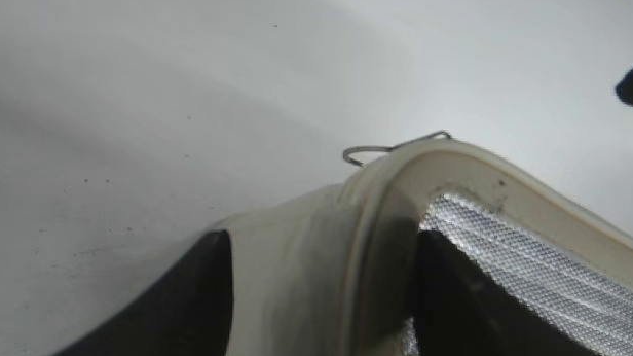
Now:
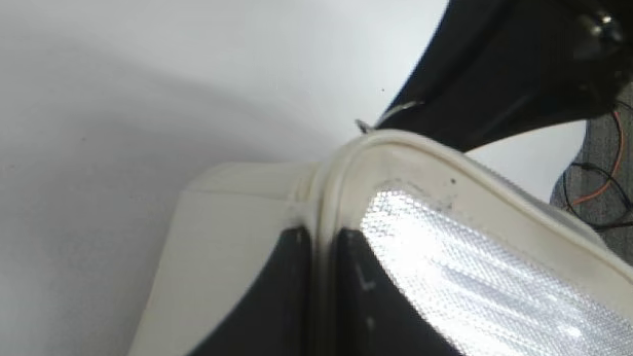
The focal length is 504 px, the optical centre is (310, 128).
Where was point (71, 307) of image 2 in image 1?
out of view
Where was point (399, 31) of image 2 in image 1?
[499, 120]
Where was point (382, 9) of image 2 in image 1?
[486, 97]
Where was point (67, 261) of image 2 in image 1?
hidden
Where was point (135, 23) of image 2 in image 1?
[264, 85]
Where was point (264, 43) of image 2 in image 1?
[378, 118]
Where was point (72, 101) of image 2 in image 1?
[201, 155]
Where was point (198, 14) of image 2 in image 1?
[321, 83]
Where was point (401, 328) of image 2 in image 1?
on the gripper
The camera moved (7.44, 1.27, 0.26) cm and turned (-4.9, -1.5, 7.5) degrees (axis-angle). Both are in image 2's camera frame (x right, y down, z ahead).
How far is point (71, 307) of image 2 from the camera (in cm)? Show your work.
In image 1: out of view, so can't triangulate
Depth by eye: about 24.8 cm
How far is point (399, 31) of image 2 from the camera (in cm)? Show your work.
In image 1: (499, 120)
Lens distortion: small
With the camera's turn undone = (499, 120) rotated by (4.9, 1.5, -7.5) degrees = (510, 51)
Parallax in x = 510 - 399 = 111 px
Pixels from centre = 510 - 310 = 200 px
Depth = (focal length * move right - pixels from centre * move ahead) / parallax = (504 * 7.44 - 200 * 0.26) / 111 = (3749.76 - 52) / 111 = 3697.76 / 111 = 33.3 cm
